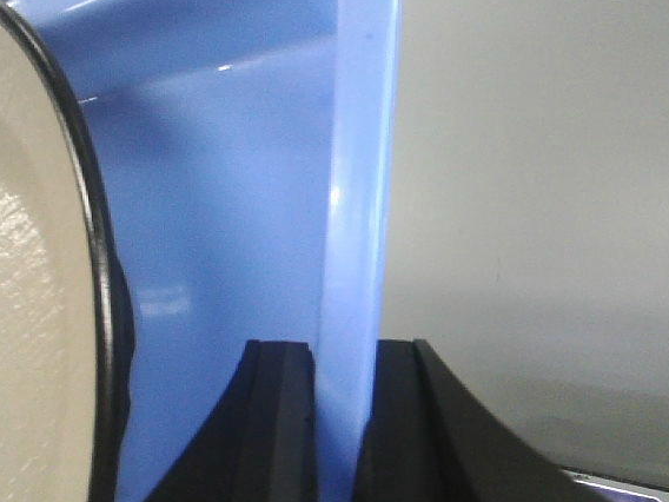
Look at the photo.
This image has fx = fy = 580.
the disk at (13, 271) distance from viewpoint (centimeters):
20.0
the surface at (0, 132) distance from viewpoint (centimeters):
19.6
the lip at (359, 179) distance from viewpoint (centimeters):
11.2
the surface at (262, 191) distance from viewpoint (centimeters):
21.5
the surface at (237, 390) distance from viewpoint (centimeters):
9.7
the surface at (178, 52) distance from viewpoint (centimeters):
22.8
